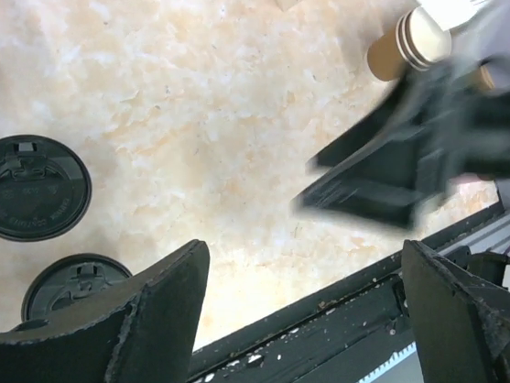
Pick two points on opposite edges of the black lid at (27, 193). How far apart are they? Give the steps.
Physical size ≈ 8.6 cm
Edges: (27, 136), (27, 241)
Size in the image = 241 − 136 = 105 px
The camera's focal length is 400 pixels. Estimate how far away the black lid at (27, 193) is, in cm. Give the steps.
Depth = focal length × physical size ÷ size in the image = 400 × 8.6 ÷ 105 = 32.8 cm
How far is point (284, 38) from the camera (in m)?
0.582
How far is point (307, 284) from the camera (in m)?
0.560
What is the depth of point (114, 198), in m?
0.442
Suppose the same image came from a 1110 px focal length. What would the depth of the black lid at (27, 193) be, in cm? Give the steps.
Depth = focal length × physical size ÷ size in the image = 1110 × 8.6 ÷ 105 = 90.9 cm
